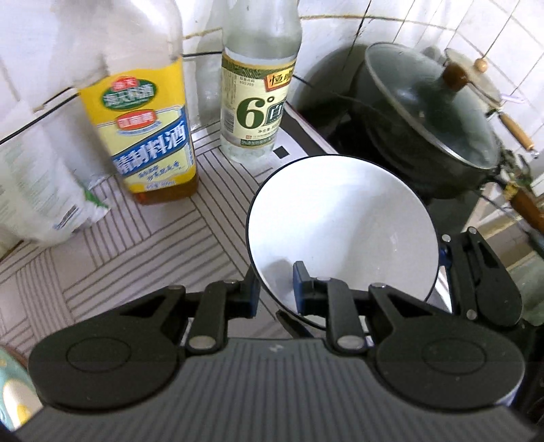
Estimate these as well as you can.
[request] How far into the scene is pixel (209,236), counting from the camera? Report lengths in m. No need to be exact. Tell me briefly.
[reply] About 0.25 m from the camera.
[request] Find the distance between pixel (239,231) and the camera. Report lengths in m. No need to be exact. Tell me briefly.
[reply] Somewhere near 0.26 m.
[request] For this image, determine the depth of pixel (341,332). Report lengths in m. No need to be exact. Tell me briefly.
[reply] 0.06 m, roughly.
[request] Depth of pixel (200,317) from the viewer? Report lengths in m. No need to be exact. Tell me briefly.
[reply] Looks like 0.07 m.
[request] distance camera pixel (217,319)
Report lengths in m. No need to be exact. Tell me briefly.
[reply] Close to 0.07 m.
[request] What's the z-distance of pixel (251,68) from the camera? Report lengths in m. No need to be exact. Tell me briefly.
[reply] Somewhere near 0.18 m.
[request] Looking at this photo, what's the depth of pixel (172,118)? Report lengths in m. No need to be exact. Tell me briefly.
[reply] Roughly 0.16 m from the viewpoint.
